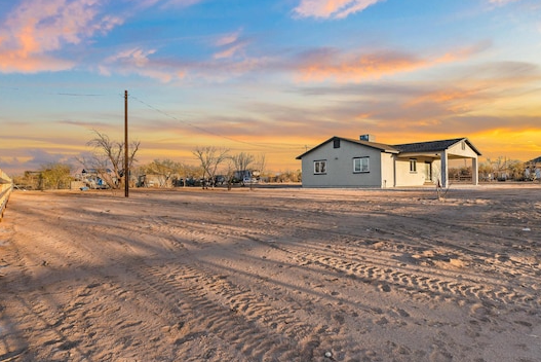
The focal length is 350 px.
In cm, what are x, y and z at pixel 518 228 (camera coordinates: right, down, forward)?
(578, 111, 786)

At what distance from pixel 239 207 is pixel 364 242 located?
780cm

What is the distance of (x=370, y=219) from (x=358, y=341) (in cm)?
728

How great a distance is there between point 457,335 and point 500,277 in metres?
2.02

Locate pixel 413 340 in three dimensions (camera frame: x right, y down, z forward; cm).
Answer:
(118, 132, 284)

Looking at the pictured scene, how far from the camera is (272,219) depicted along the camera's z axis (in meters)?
10.1

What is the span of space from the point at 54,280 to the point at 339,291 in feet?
12.0

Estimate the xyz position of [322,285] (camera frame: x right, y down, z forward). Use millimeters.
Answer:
(641, 1267, 4206)

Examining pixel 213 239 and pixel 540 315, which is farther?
pixel 213 239

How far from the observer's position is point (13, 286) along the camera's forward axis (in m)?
4.38

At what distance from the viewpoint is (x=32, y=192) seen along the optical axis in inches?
1143

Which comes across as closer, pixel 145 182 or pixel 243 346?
pixel 243 346

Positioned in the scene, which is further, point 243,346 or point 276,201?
point 276,201

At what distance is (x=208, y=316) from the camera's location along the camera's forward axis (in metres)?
3.38

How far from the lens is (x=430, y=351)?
8.76ft

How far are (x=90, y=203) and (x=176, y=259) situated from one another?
1306 centimetres

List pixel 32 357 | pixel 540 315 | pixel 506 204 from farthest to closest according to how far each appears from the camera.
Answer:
pixel 506 204, pixel 540 315, pixel 32 357

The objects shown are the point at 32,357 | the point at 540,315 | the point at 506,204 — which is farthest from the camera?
the point at 506,204

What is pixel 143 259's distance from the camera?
562 centimetres

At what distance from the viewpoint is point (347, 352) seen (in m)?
2.68

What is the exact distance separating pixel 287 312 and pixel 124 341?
4.84ft

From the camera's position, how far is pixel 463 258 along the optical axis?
211 inches

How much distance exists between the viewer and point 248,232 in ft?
25.9
